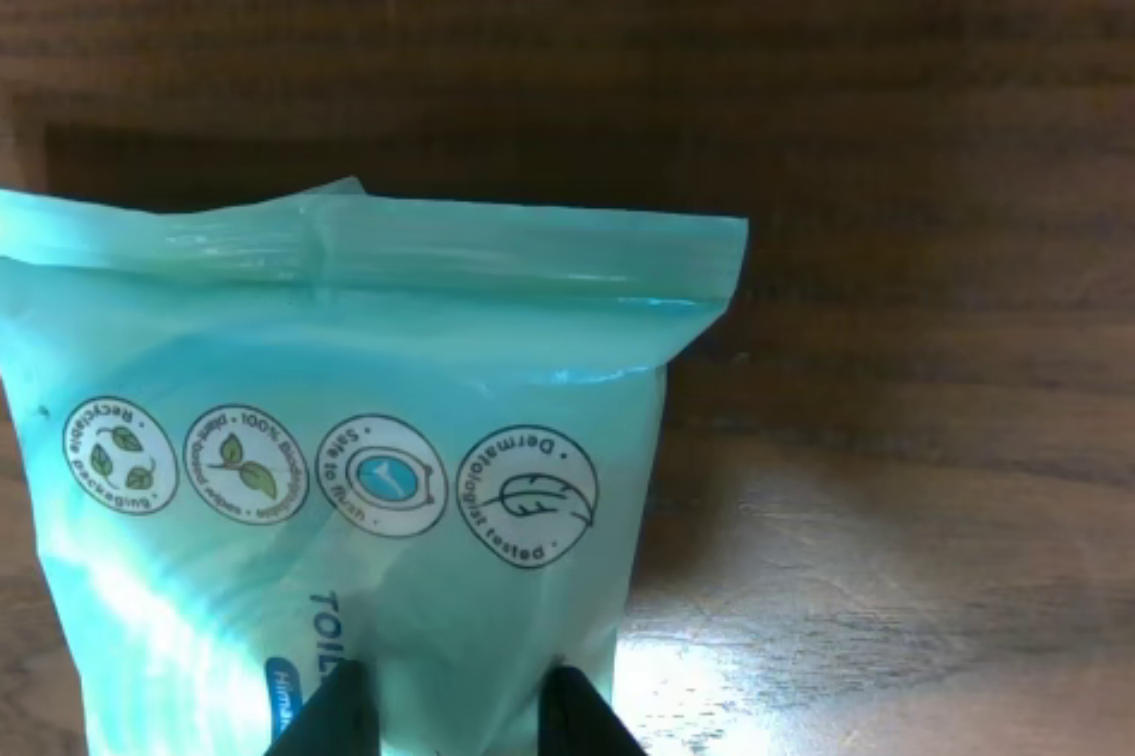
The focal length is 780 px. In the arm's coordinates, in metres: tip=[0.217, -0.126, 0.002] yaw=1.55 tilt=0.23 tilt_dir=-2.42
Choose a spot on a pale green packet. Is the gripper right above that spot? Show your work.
Pale green packet: at (334, 380)
Spot straight below the gripper: (451, 708)
Gap right in the picture ≈ -0.012 m
Gap up in the picture ≈ 0.042 m
Picture right, in the arm's axes = (cos(yaw), sin(yaw)) = (cos(1.55), sin(1.55)) = (0.021, 1.000)
Picture up, in the arm's axes = (-sin(yaw), cos(yaw)) = (-1.000, 0.021)
Move = gap right * picture right + gap up * picture up = -0.012 * (0.021, 1.000) + 0.042 * (-1.000, 0.021) = (-0.042, -0.011) m
Goal = tip + move = (0.217, -0.126) + (-0.042, -0.011) = (0.175, -0.137) m
Distance to move = sqrt((-0.042)^2 + (-0.011)^2) = 0.043 m
Lined up (within 0.02 m)? 0.043 >= 0.02, so no
